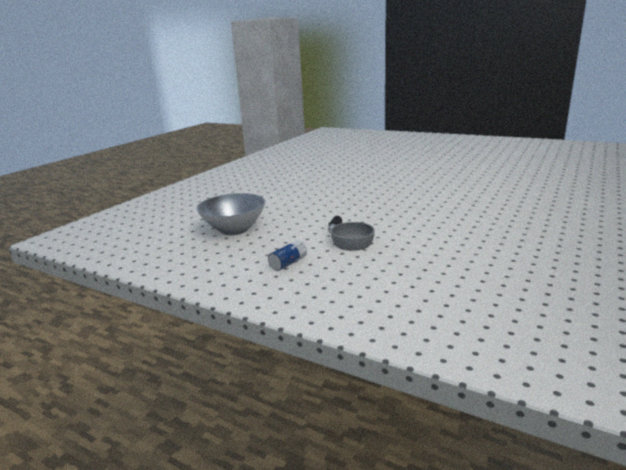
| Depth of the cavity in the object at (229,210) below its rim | 3.9 centimeters |
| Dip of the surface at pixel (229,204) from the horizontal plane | 56° |
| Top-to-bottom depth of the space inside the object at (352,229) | 1.9 centimeters |
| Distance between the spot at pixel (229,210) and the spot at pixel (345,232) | 20.5 centimeters |
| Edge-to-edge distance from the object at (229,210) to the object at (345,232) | 11.6 centimeters |
